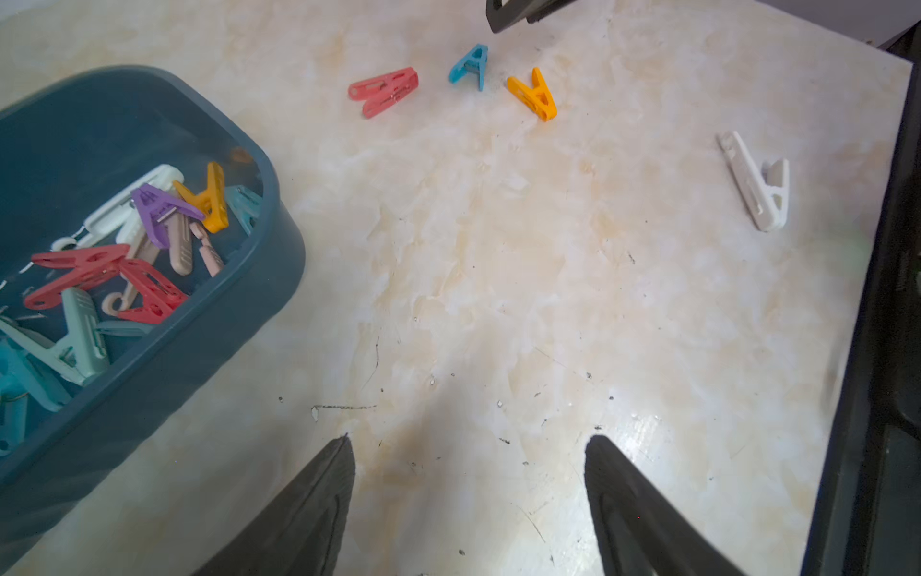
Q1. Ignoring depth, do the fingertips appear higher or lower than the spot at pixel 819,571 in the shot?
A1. Higher.

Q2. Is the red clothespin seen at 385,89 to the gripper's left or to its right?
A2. Left.

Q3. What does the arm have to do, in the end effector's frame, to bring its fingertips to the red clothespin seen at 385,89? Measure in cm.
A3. Left by 6.1 centimetres; up by 9.8 centimetres; forward by 22.9 centimetres.

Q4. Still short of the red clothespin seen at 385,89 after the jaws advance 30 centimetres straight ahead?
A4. No.

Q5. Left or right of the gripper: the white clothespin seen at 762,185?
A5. Right.

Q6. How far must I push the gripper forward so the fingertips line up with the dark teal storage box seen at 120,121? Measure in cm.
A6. 15.5 centimetres.

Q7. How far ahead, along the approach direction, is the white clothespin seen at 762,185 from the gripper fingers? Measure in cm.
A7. 16.9 centimetres.

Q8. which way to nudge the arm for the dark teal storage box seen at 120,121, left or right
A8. Left.

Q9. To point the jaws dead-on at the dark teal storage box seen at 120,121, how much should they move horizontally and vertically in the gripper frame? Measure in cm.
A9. Left by 21.0 centimetres; up by 7.9 centimetres.

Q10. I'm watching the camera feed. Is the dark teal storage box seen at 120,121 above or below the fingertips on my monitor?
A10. Above.

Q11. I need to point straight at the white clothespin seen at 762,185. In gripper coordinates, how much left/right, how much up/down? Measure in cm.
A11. Right by 21.3 centimetres; up by 4.0 centimetres.

